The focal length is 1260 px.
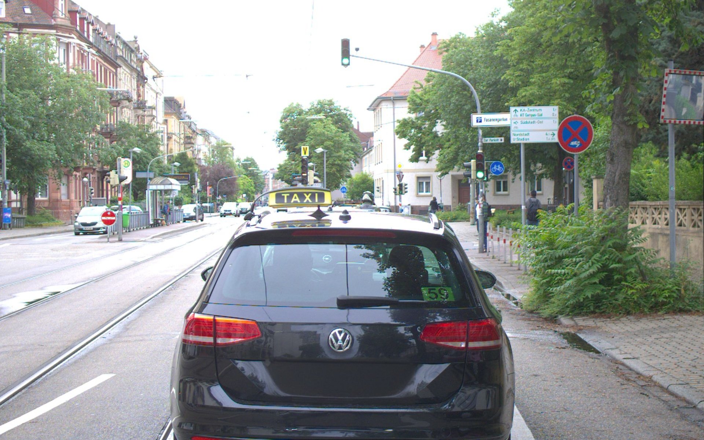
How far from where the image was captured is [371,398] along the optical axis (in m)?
5.74

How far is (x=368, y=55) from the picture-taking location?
38.2m

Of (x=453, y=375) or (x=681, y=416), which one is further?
(x=681, y=416)

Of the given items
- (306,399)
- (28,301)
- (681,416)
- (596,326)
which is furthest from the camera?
(28,301)

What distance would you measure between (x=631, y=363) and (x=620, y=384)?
1.58 meters

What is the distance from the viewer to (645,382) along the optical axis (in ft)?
37.6

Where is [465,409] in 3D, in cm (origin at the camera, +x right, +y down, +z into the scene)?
(53, 88, 574)

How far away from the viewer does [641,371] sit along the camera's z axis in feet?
40.1

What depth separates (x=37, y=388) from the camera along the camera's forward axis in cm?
1049

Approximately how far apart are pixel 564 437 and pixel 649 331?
7333mm

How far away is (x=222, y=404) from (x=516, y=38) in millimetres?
51552

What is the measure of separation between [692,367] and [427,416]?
7.11 m

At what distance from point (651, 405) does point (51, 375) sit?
17.2 ft

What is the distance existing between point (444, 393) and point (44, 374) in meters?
6.33

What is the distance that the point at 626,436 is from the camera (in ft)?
28.4

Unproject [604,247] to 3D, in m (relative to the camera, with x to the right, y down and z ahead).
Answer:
(3.54, 0.44, 17.47)

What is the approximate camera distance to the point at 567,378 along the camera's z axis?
11456mm

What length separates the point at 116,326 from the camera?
15502 mm

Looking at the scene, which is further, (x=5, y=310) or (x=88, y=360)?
(x=5, y=310)

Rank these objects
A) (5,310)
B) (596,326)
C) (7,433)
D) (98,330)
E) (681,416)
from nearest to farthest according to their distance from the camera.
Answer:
(7,433)
(681,416)
(98,330)
(596,326)
(5,310)

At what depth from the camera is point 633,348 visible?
13966 millimetres

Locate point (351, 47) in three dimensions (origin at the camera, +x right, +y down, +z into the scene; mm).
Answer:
(54, -5024, 37869)

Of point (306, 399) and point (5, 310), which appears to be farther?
point (5, 310)
